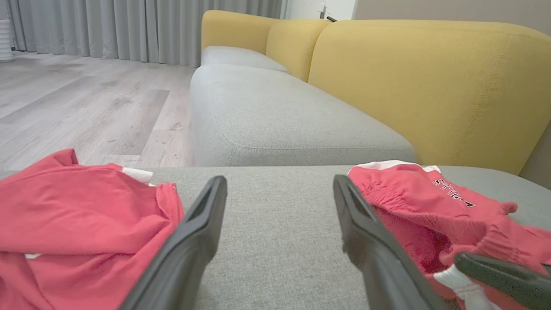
In terms of distance to the camera, which is greater: the spot at pixel x=207, y=41 or the spot at pixel x=430, y=85?
=> spot at pixel x=207, y=41
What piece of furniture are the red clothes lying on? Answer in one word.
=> Sofa
From the camera's point of view, which is nearer: the spot at pixel x=245, y=10 or the spot at pixel x=539, y=133?
=> spot at pixel x=539, y=133
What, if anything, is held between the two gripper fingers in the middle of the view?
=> Nothing
Distance from camera: which is greater, the floor at x=65, y=106 or the spot at pixel x=2, y=238?
=> floor at x=65, y=106
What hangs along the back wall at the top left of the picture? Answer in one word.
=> Curtains
